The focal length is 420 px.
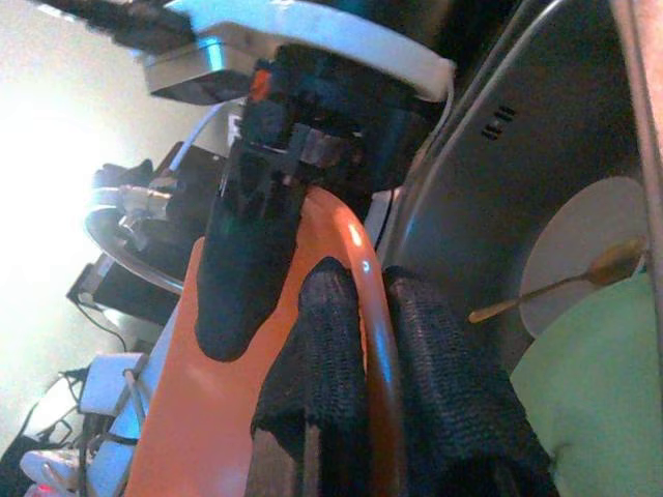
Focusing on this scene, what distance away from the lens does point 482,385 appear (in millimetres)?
61

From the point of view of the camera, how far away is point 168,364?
21.9cm

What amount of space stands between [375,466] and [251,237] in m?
0.089

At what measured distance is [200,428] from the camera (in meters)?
0.204

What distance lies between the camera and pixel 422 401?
6.1 centimetres

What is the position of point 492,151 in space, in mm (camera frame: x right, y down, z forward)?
(176, -111, 459)

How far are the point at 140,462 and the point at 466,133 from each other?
420mm

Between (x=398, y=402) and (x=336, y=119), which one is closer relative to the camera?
(x=398, y=402)

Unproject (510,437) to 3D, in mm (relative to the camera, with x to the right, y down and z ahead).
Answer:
(24, 25, 56)

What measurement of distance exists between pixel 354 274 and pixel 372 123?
0.049m

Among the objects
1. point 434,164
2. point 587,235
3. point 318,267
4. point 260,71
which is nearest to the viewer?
point 318,267

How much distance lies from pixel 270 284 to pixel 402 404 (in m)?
0.088

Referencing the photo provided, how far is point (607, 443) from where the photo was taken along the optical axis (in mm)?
269

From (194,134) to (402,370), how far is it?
0.389 meters

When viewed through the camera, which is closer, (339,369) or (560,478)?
(339,369)

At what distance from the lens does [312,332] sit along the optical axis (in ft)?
0.228

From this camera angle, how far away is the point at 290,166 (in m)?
0.117

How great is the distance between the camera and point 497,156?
1.514 ft

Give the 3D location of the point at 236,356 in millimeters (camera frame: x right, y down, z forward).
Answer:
(-41, 44, 174)

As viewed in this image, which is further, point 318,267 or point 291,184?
point 291,184

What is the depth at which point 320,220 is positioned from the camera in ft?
0.382

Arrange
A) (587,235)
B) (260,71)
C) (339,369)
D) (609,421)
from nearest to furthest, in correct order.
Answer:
(339,369) → (260,71) → (609,421) → (587,235)

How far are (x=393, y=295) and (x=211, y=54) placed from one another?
0.299 ft
